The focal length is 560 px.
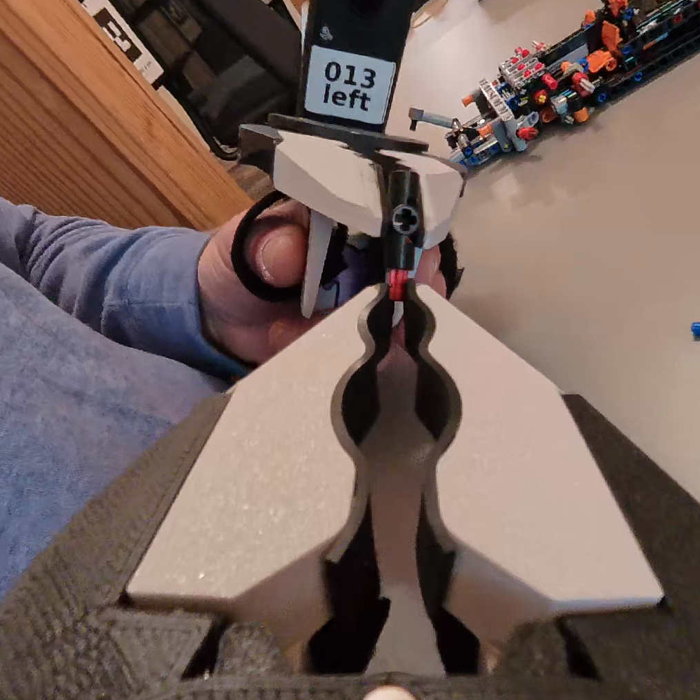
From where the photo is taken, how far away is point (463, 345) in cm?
10.5

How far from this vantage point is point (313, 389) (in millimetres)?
96

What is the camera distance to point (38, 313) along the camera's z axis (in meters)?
0.27

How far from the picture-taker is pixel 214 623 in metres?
0.06

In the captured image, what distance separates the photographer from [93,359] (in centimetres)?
26.4

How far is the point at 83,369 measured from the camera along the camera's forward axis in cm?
25.5

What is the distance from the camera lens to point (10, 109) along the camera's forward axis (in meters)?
0.57

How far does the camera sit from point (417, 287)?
0.12 meters
